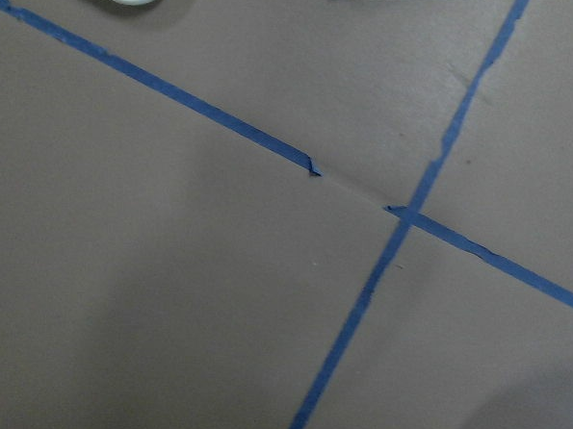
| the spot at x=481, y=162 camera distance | 33.6 cm |
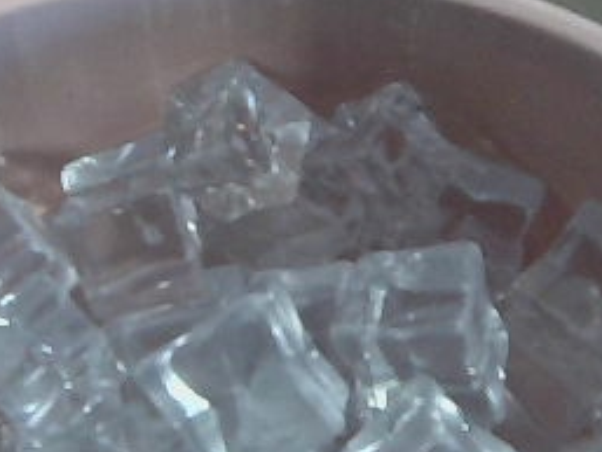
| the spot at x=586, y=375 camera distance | 17.8 cm |
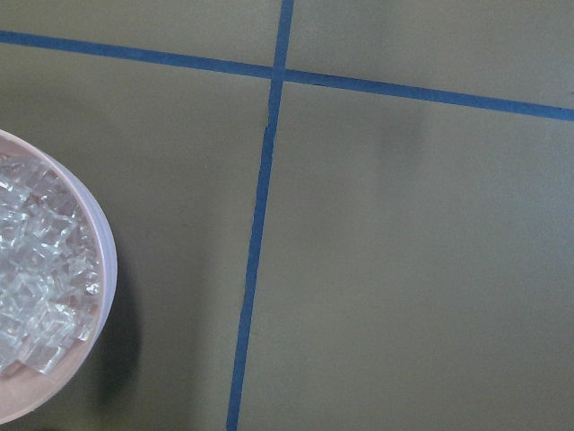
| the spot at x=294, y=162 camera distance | 35.9 cm |
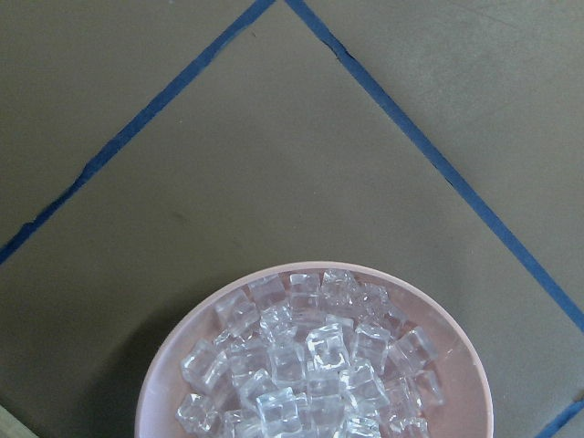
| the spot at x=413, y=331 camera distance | 28.0 cm |
